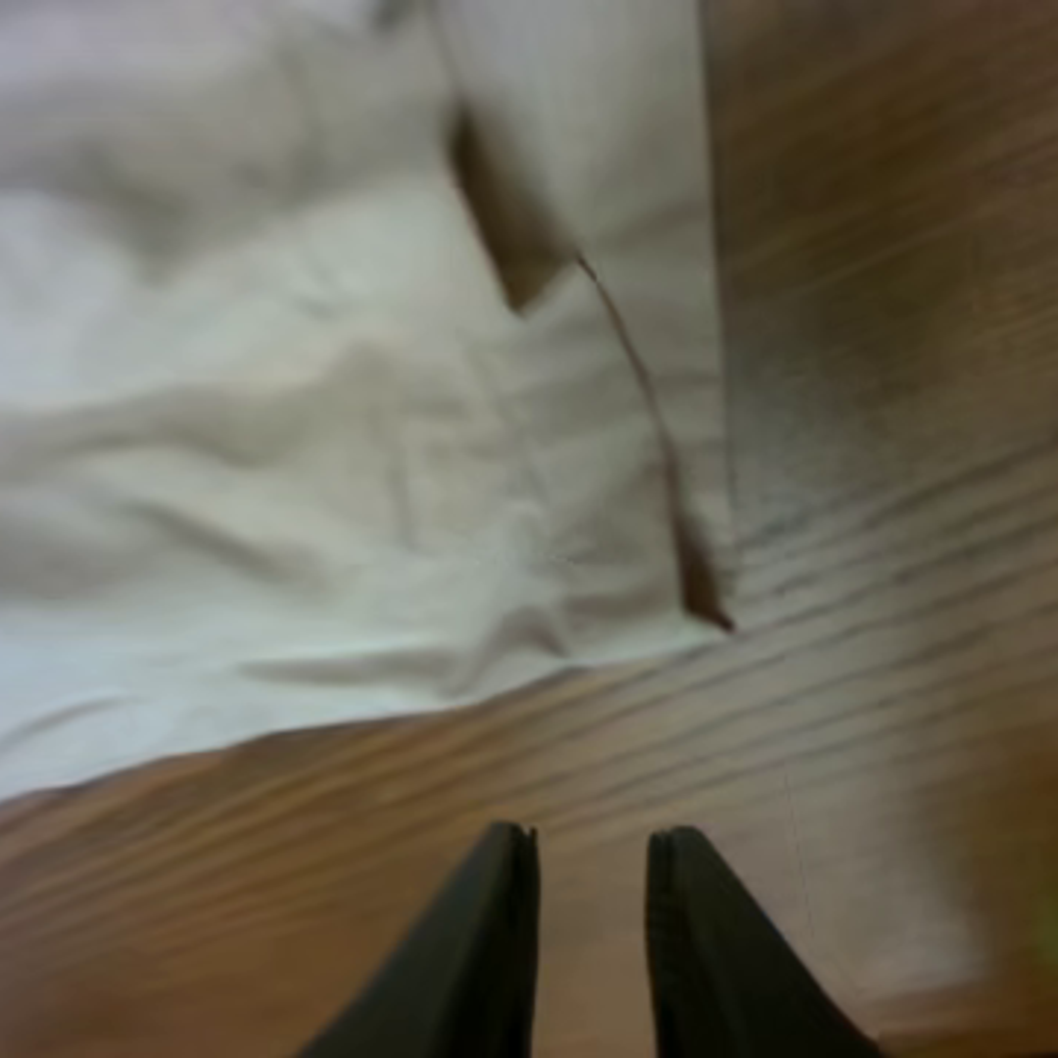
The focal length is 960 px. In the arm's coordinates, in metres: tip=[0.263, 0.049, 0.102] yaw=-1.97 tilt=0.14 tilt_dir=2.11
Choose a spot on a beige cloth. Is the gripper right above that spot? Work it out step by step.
Beige cloth: pixel (148, 480)
Where the gripper would land: (638, 410)
Offset right in the picture: about -0.109 m
Offset up in the picture: about -0.023 m
Picture right, in the arm's axes = (cos(yaw), sin(yaw)) = (cos(-1.97), sin(-1.97)) = (-0.389, -0.921)
Picture up, in the arm's axes = (-sin(yaw), cos(yaw)) = (0.921, -0.389)
Move = offset right * picture right + offset up * picture up = -0.109 * (-0.389, -0.921) + (-0.023) * (0.921, -0.389) = (0.021, 0.109) m
Goal = tip + move = (0.263, 0.049) + (0.021, 0.109) = (0.284, 0.158) m
Length of the move = sqrt(0.021^2 + 0.109^2) = 0.111 m
Lined up (within 0.02 m)? 0.111 >= 0.02, so no
